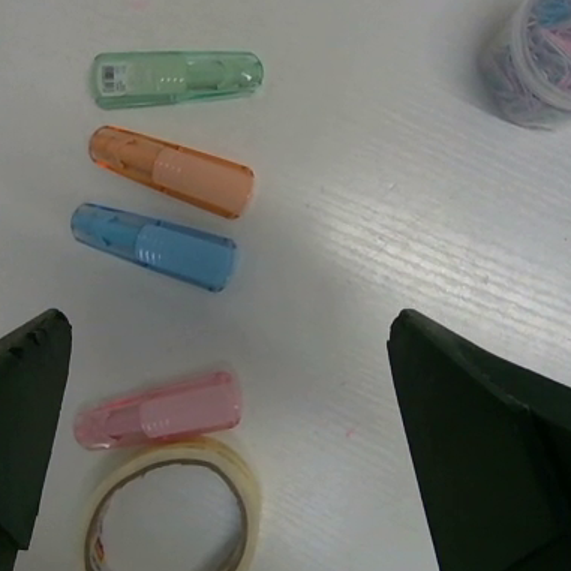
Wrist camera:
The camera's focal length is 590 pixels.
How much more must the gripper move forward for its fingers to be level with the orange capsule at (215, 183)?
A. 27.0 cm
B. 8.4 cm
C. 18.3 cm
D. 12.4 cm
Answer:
D. 12.4 cm
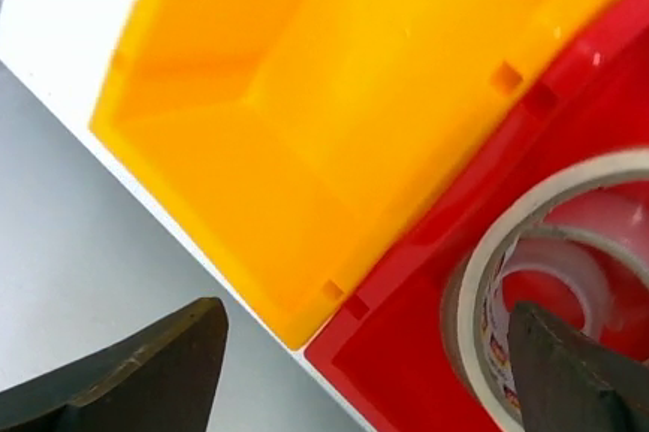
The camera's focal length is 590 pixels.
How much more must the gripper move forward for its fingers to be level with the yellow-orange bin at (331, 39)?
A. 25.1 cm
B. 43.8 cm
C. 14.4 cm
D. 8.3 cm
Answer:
C. 14.4 cm
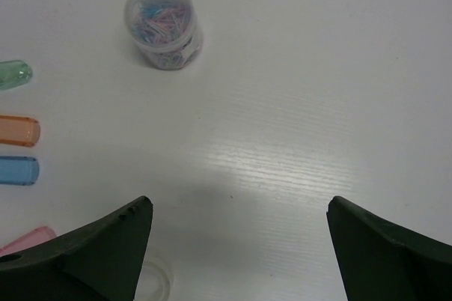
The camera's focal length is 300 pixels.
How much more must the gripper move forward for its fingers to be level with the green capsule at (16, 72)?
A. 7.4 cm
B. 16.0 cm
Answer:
B. 16.0 cm
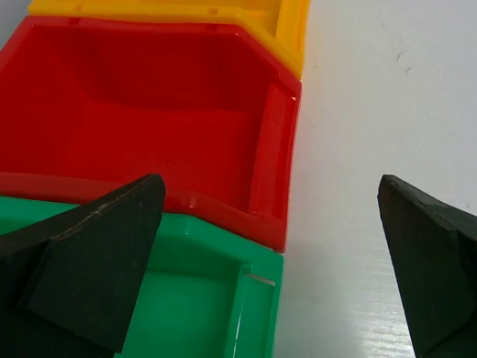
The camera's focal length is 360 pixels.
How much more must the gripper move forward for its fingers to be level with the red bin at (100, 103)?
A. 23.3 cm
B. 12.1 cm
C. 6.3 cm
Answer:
B. 12.1 cm
